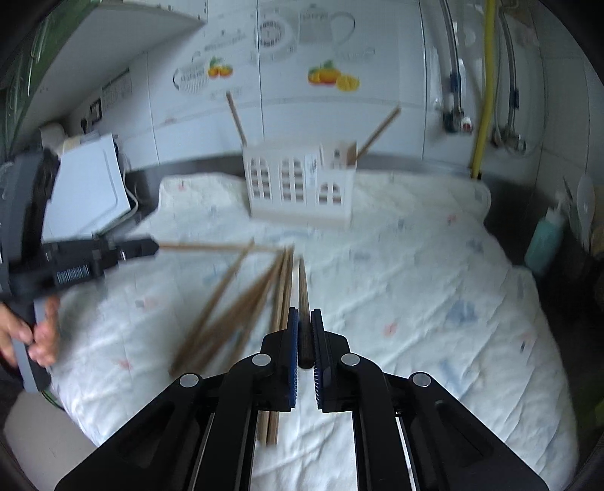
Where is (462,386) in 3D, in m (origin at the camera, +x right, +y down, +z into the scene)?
(0.145, 0.117, 0.148)

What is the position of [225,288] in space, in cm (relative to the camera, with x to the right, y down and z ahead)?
(-9.4, 3.9, 27.6)

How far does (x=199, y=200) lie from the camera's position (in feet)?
1.67

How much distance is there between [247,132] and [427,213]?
1.354ft

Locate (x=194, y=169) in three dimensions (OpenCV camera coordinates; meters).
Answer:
(-0.260, -0.213, 0.498)

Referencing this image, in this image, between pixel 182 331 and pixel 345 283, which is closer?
pixel 182 331

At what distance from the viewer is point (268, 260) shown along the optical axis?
322 millimetres

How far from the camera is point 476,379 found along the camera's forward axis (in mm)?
149

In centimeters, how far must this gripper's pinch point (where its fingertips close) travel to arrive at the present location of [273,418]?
9.2

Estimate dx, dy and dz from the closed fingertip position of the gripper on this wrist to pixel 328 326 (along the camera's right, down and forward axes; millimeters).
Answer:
(27, 34, 97)

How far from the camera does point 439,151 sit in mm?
373

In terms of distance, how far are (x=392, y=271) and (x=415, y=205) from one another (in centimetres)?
20.2

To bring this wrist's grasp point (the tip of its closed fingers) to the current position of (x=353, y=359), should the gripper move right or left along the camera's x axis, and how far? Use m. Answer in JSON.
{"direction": "right", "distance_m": 0.019}

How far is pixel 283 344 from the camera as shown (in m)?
0.09

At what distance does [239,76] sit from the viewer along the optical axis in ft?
1.21

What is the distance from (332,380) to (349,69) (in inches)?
18.74

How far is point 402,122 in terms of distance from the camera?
363 mm

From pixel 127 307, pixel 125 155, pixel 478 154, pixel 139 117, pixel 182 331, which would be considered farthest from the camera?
pixel 125 155

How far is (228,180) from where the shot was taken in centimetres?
47.3

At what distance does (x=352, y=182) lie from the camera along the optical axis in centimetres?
34.5

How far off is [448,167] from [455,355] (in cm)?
37.2

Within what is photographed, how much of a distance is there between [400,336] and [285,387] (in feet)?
0.58

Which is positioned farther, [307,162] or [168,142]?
[168,142]

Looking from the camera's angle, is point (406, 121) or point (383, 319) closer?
point (383, 319)

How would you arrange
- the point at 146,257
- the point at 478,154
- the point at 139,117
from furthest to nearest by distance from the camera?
the point at 139,117 > the point at 478,154 > the point at 146,257

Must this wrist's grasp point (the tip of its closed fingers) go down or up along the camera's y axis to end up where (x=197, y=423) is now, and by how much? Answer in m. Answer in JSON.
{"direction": "down", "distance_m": 0.018}

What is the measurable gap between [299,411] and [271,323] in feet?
0.32
